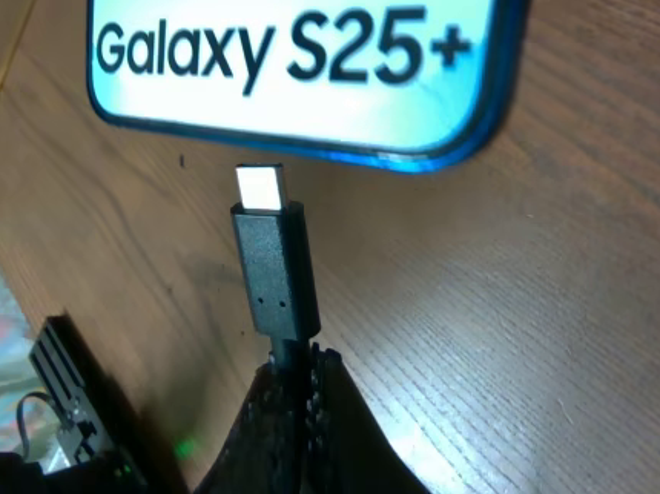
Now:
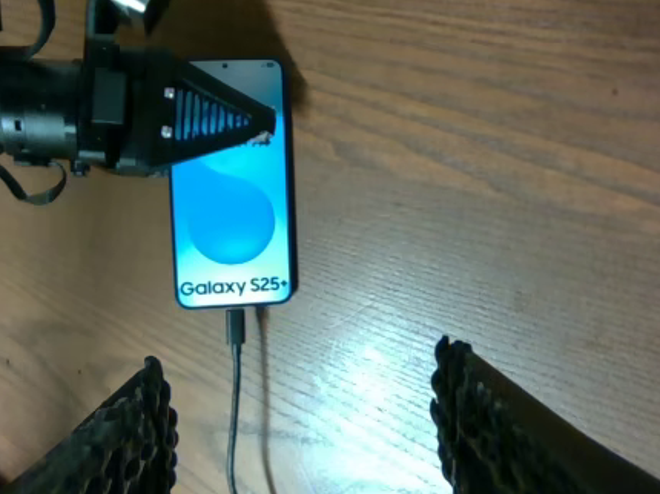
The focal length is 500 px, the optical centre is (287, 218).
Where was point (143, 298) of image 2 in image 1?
[347, 293]
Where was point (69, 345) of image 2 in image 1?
[242, 303]
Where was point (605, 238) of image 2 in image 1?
out of view
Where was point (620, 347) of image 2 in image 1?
out of view
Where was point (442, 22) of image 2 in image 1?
out of view
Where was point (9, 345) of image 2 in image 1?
[177, 274]
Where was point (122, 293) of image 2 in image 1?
[323, 278]
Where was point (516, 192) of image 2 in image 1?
out of view
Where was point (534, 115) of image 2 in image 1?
out of view
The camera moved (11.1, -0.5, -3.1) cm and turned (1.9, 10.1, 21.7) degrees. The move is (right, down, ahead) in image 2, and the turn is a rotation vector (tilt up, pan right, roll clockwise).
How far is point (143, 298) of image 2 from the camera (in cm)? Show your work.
Match in image 1: (347, 293)
Lens distortion: small
Corrected for the turn = (347, 293) rotated by (-1.9, -10.1, -21.7) degrees = (287, 298)
Parallax in x = 287 - 143 = 144 px
Pixels from centre = 287 - 287 = 0 px
Depth = (focal length * move right - pixels from centre * move ahead) / parallax = (500 * 11.1 - 0 * (-3.1)) / 144 = (5550 - 0) / 144 = 5550 / 144 = 38.5 cm
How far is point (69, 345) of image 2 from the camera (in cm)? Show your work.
Match in image 1: (242, 303)
Lens distortion: small
Corrected for the turn = (242, 303) rotated by (-1.9, -10.1, -21.7) degrees = (192, 350)
Parallax in x = 192 - 69 = 123 px
Pixels from centre = 192 - 287 = -95 px
Depth = (focal length * move right - pixels from centre * move ahead) / parallax = (500 * 11.1 - (-95) * (-3.1)) / 123 = (5550 - 294.5) / 123 = 5255.5 / 123 = 42.7 cm
